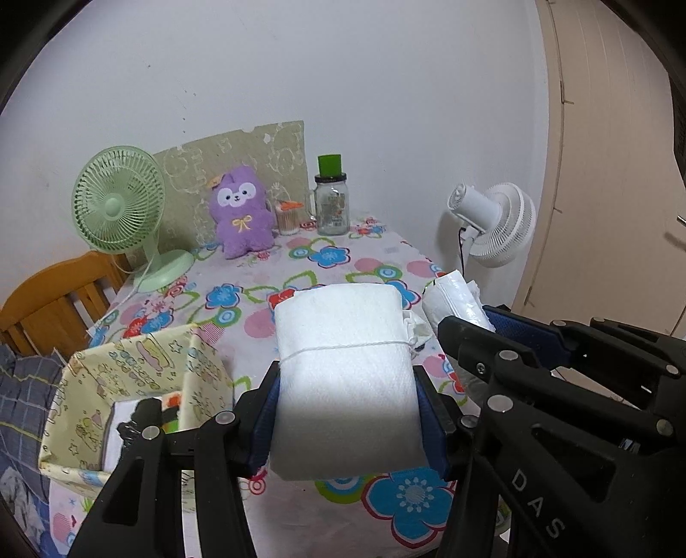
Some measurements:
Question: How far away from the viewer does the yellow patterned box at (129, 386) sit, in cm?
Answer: 22.1 cm.

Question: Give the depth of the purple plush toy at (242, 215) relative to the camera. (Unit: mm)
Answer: 526 mm.

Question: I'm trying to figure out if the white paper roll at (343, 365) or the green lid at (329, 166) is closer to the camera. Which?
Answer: The white paper roll.

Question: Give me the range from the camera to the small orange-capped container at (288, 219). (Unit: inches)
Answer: 24.0 in.

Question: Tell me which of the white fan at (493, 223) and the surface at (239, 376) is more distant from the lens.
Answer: The white fan at (493, 223).

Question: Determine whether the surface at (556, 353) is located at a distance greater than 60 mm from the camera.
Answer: Yes.

